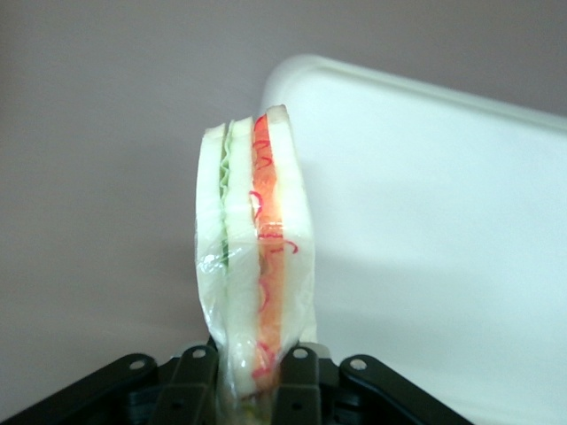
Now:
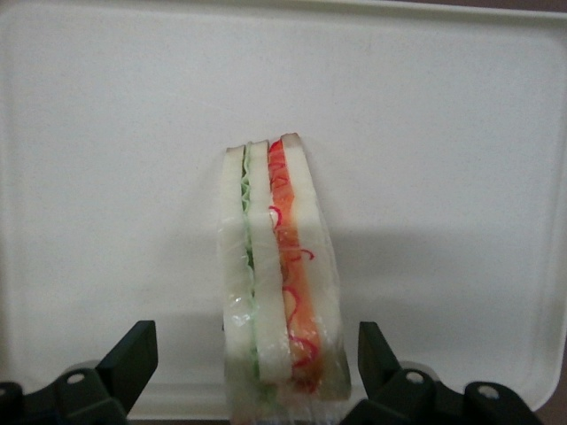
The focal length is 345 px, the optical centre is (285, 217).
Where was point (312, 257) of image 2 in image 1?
moved
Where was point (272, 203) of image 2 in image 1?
moved
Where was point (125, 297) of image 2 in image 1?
[327, 300]
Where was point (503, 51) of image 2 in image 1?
out of view
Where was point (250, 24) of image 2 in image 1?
[469, 119]
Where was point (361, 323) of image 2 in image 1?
on the gripper
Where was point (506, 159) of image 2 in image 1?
out of view
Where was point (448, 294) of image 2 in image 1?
out of view
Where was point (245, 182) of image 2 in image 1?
moved
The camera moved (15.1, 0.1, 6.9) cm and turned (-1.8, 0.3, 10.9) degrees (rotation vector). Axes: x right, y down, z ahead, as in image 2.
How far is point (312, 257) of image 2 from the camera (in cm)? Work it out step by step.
Match in image 1: it moved, so can't triangulate
Depth by eye ≈ 14.4 cm
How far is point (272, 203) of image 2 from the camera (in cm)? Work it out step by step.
Match in image 1: it moved, so can't triangulate
Depth by eye ≈ 16.0 cm
